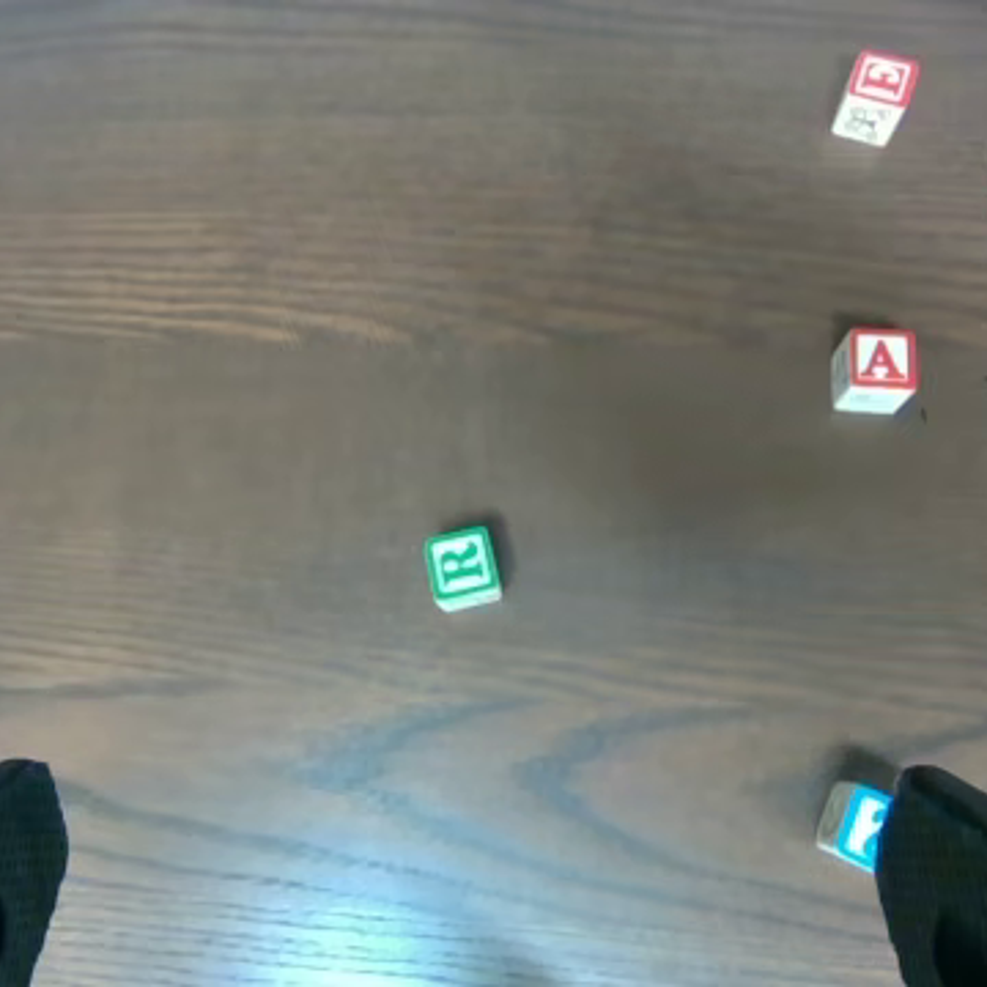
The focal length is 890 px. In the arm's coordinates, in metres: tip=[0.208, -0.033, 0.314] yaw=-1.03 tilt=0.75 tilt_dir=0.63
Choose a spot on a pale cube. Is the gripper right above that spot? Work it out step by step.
Pale cube: at (878, 352)
Going straight down, the gripper lands at: (514, 774)
Offset right in the picture ~ 0.170 m
Offset up in the picture ~ 0.190 m
Picture right, in the arm's axes = (cos(yaw), sin(yaw)) = (cos(-1.03), sin(-1.03)) = (0.515, -0.857)
Picture up, in the arm's axes = (-sin(yaw), cos(yaw)) = (0.857, 0.515)
Move = offset right * picture right + offset up * picture up = 0.170 * (0.515, -0.857) + 0.190 * (0.857, 0.515) = (0.250, -0.048) m
New position = tip + move = (0.208, -0.033) + (0.250, -0.048) = (0.458, -0.081) m
Length of the move = sqrt(0.250**2 + (-0.048)**2) = 0.255 m
Lined up (within 0.02 m)? 0.255 >= 0.02, so no
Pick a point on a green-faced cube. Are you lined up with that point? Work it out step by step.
Green-faced cube: at (459, 549)
Going straight down, the gripper lands at: (514, 774)
Offset right in the picture ~ -0.024 m
Offset up in the picture ~ 0.097 m
Picture right, in the arm's axes = (cos(yaw), sin(yaw)) = (cos(-1.03), sin(-1.03)) = (0.515, -0.857)
Picture up, in the arm's axes = (-sin(yaw), cos(yaw)) = (0.857, 0.515)
Move = offset right * picture right + offset up * picture up = -0.024 * (0.515, -0.857) + 0.097 * (0.857, 0.515) = (0.071, 0.071) m
New position = tip + move = (0.208, -0.033) + (0.071, 0.071) = (0.279, 0.038) m
Length of the move = sqrt(0.071**2 + 0.071**2) = 0.100 m
Lined up (within 0.02 m)? 0.100 >= 0.02, so no
